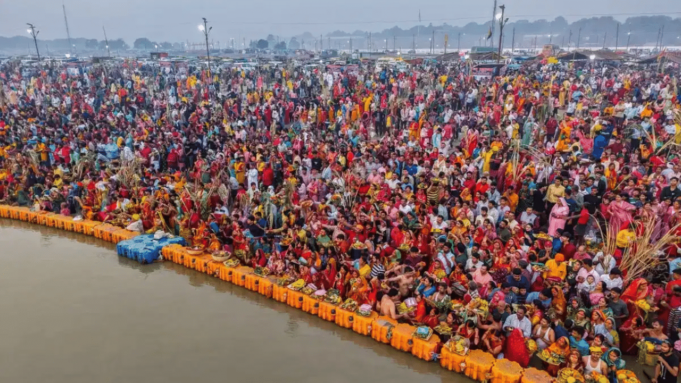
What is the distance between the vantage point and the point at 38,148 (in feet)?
54.5

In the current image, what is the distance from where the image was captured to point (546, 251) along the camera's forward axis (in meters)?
8.08

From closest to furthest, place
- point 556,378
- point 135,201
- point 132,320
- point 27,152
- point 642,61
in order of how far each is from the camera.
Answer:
point 556,378 < point 132,320 < point 135,201 < point 27,152 < point 642,61

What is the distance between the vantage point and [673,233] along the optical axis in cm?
804

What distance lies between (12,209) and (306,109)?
11.1 metres

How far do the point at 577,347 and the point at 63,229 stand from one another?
13118 millimetres

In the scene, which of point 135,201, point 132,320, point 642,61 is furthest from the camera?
point 642,61

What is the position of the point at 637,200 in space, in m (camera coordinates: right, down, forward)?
(5.63, 0.18, 9.01)

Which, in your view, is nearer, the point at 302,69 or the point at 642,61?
the point at 642,61

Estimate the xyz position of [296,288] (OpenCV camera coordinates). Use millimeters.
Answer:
(-866, 1882, 9273)

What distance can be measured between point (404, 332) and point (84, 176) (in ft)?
40.9

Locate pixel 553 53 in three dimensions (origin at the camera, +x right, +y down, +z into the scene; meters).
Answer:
(16.65, -10.75, 37.19)

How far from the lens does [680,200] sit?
8.23m

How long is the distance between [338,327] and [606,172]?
6792 millimetres

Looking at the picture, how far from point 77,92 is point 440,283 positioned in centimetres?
2662

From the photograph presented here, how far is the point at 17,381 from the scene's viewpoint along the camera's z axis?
748 cm

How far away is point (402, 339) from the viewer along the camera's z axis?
7.80 meters

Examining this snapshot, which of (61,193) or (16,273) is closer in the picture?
(16,273)

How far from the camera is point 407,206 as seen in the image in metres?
10.1

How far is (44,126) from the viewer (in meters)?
19.7

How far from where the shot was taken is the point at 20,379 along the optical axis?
7.52 meters

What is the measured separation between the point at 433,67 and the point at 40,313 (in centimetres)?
2862
